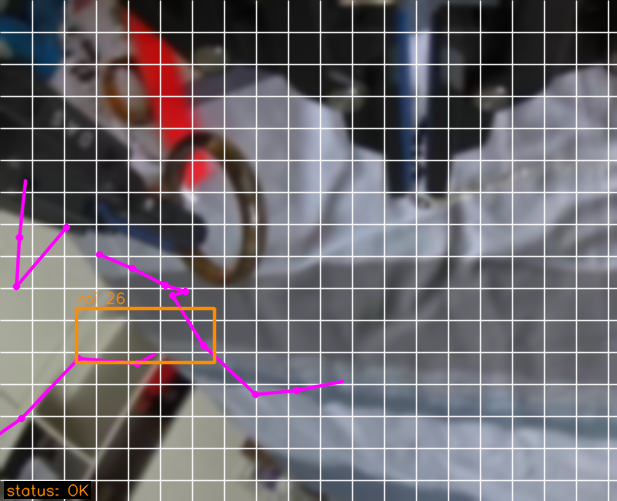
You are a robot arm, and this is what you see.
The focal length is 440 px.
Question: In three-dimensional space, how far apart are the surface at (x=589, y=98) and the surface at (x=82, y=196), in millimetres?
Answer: about 281 mm

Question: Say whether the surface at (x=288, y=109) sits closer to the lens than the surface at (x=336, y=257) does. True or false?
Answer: true

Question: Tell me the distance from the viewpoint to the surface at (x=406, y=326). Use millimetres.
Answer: about 408 mm

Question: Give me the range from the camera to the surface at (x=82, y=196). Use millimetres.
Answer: about 215 mm

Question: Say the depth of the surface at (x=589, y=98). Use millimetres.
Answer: about 196 mm

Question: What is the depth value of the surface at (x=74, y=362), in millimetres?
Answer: about 1752 mm

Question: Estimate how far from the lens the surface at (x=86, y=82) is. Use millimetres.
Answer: about 417 mm

